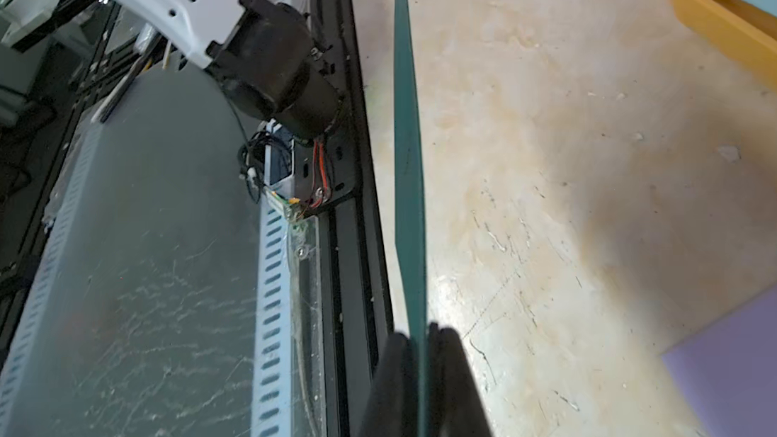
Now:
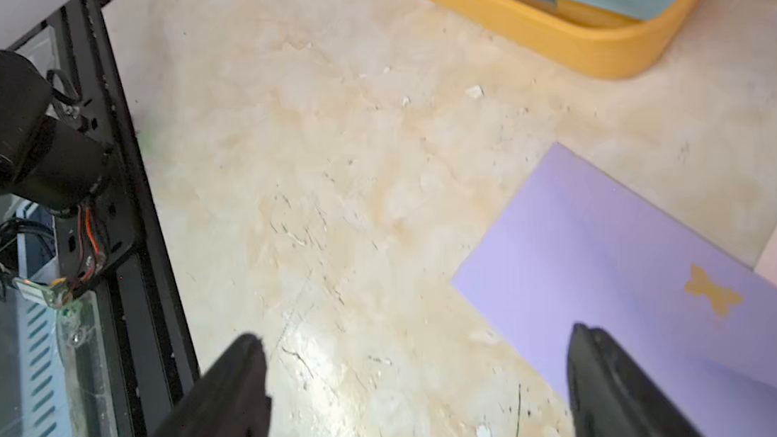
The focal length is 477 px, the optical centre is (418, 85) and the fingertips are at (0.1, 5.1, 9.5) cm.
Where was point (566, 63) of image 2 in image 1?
out of view
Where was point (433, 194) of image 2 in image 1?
[654, 252]
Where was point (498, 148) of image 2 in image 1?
[749, 230]
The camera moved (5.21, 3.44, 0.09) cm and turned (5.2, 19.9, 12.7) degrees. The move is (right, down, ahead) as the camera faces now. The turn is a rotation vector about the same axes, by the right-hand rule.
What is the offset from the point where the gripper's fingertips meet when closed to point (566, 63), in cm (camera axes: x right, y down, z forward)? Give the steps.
Match in image 1: out of view, so can't triangulate
Estimated depth: about 33.5 cm
Right of the camera = (x - centre x) * depth / focal length = (566 - 418) * 33.5 / 477 = 10.4 cm
Down from the camera = (y - centre y) * depth / focal length = (63 - 85) * 33.5 / 477 = -1.5 cm
From the fingertips = (right, down, depth) - fingertips = (10.4, -1.5, 33.5) - (0.1, 5.1, 9.5) = (10.3, -6.6, 24.0) cm
Between the fingers? no
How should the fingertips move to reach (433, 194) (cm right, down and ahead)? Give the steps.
Match in image 1: (654, 252)
Lens distortion: small
With the camera's turn undone = (654, 252) rotated by (-5.2, -19.9, -12.7) degrees = (509, 246)
Parallax in x = 509 - 433 = 76 px
Pixels from centre = 509 - 418 = 91 px
Depth = (focal length * move right - pixels from centre * move ahead) / parallax = (477 * 5.21 - 91 * 0.09) / 76 = (2485.17 - 8.19) / 76 = 2476.98 / 76 = 32.6 cm
Right of the camera: about 1.0 cm
Down from the camera: about 6.9 cm
From the fingertips = (right, down, depth) - fingertips = (1.0, 6.9, 32.6) - (0.1, 5.1, 9.5) = (0.9, 1.8, 23.1) cm
Between the fingers? no
